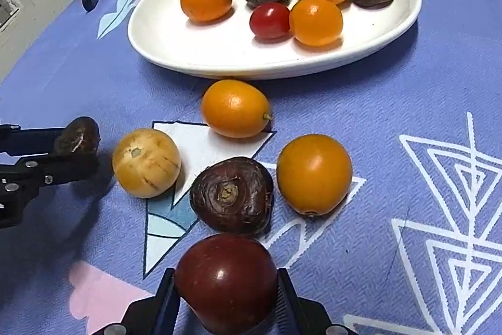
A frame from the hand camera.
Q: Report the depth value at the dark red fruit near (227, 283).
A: 3.9 inches.
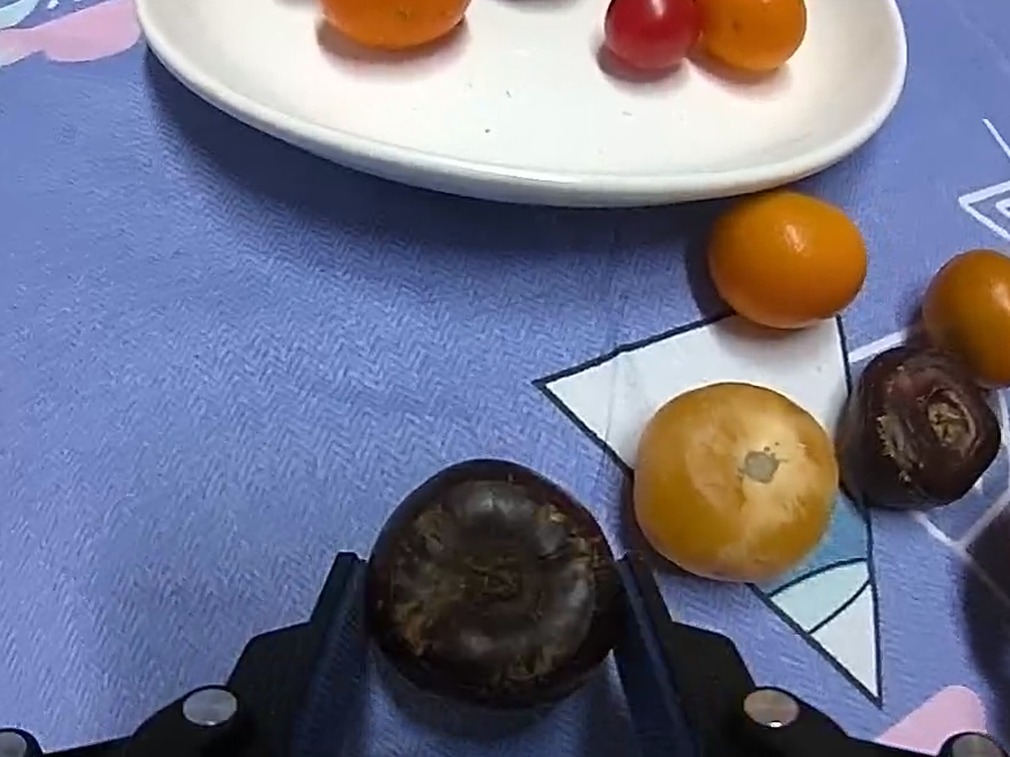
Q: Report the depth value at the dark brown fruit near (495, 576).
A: 4.2 inches.
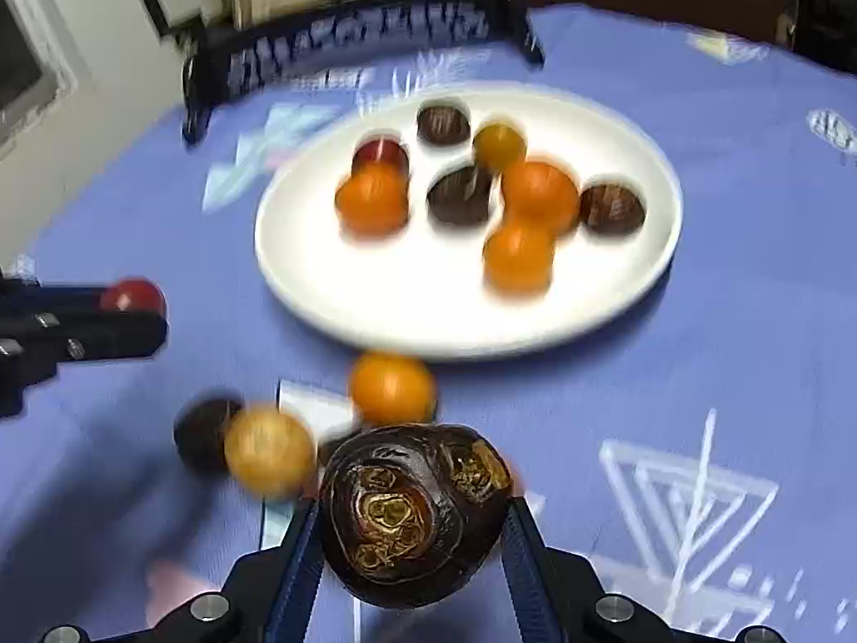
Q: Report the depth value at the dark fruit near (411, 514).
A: 4.1 inches.
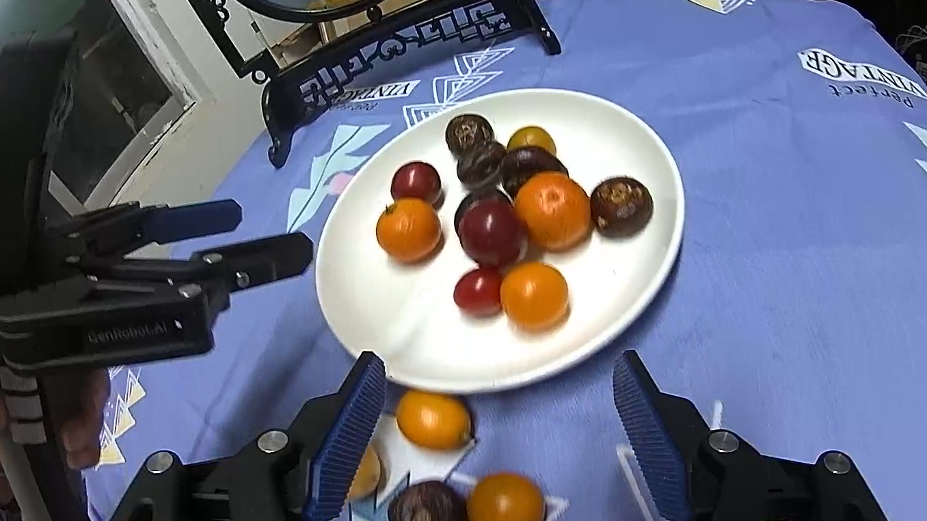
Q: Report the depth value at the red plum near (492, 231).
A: 8.9 inches.
